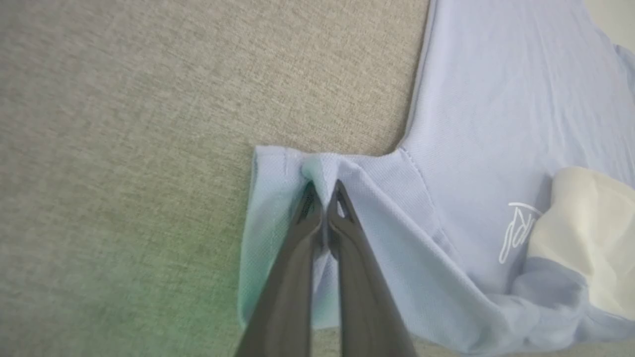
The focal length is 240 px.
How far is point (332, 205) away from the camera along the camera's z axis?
87 mm

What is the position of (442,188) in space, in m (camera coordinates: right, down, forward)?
(0.066, 0.009, 0.127)

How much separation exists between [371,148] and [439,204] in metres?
0.048

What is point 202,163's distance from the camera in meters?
0.090

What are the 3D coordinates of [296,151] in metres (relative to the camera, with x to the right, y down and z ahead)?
(-0.008, -0.008, 0.099)

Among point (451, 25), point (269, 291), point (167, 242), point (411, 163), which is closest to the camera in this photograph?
point (269, 291)

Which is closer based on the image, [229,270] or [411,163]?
[229,270]

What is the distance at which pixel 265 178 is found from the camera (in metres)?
0.094

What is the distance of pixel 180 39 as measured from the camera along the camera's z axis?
8.9 cm

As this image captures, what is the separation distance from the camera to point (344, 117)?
0.111m

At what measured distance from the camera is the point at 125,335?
0.082m

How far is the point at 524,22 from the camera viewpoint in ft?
0.568

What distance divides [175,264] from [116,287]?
0.020 m

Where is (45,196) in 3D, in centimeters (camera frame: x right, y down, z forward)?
(-8.8, 0.8, 7.4)

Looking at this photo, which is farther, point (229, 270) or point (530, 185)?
point (530, 185)

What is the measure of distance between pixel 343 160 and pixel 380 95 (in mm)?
42

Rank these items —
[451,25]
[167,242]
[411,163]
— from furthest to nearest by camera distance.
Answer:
[451,25] → [411,163] → [167,242]

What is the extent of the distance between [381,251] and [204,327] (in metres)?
0.079

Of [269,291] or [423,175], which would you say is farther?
[423,175]

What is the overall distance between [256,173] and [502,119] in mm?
156

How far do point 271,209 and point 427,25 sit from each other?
134 mm

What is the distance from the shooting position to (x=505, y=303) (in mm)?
132

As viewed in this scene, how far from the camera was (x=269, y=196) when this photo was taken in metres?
0.095
